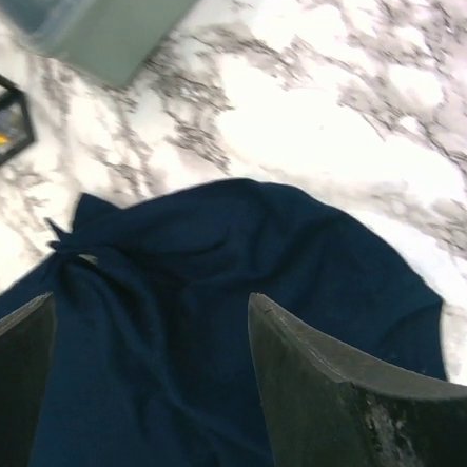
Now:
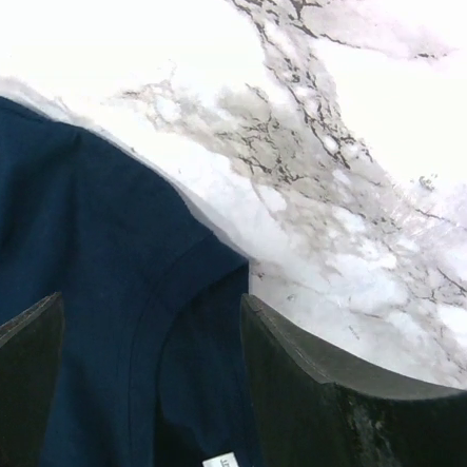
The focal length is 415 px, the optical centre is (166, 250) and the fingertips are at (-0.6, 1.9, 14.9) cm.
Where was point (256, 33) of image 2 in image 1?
[461, 173]
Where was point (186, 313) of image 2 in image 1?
[391, 332]
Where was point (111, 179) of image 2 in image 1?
[354, 241]
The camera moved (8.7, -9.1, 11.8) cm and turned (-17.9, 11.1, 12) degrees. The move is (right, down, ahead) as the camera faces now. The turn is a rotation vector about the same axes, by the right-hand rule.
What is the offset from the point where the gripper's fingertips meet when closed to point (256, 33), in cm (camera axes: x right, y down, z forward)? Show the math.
Match in image 1: (461, 173)
Lens distortion: too large to triangulate
Depth ~ 14.8 cm
Right of the camera ~ 3.2 cm
Down from the camera ~ -7.9 cm
Offset = (right, down, depth) - fingertips = (3.2, -7.9, 14.8) - (-0.6, 1.9, 14.9) = (3.8, -9.8, -0.1) cm
Between the fingers? no
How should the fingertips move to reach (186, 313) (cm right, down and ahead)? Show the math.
Match in image 1: (391, 332)
Lens distortion: small
With the camera's turn undone = (391, 332) rotated by (17.9, -11.1, -12) degrees = (294, 163)
Shift in y = 163 - 313 = -150 px
Pixels from centre = 163 - 250 = -87 px
Depth = (focal length * move down - pixels from centre * move ahead) / shift = (415 * (-9.1) - (-87) * 11.8) / (-150) = (-3776.5 - (-1026.6)) / (-150) = -2749.9 / (-150) = 18.3 cm
Right of the camera = (x - centre x) * depth / focal length = (186 - 166) * 18.3 / 415 = 0.9 cm
Down from the camera = (y - centre y) * depth / focal length = (313 - 250) * 18.3 / 415 = 2.8 cm
Offset = (right, down, depth) - fingertips = (0.9, 2.8, 18.3) - (-0.6, 1.9, 14.9) = (1.5, 0.9, 3.4) cm
Between the fingers? no
